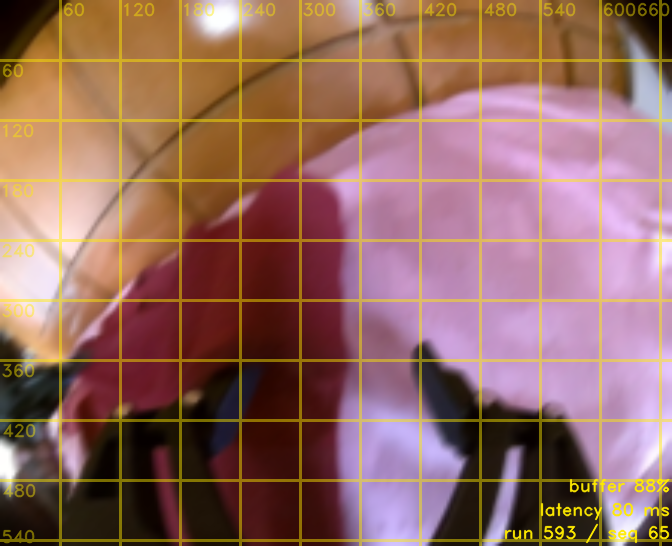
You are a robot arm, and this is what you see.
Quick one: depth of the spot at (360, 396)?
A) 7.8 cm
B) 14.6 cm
B
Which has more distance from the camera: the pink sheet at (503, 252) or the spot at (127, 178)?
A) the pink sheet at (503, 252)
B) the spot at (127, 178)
B
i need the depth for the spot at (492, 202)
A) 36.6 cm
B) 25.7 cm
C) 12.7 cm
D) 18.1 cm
D
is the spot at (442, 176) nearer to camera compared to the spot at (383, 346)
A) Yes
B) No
B
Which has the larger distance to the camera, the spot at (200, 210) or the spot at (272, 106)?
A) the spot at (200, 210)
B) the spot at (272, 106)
A
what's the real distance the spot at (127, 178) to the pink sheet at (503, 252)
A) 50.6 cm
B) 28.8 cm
A
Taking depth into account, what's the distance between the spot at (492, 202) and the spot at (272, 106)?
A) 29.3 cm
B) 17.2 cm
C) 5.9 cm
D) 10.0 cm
A
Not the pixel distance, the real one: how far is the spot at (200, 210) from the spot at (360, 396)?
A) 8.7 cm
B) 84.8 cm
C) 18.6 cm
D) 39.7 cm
D
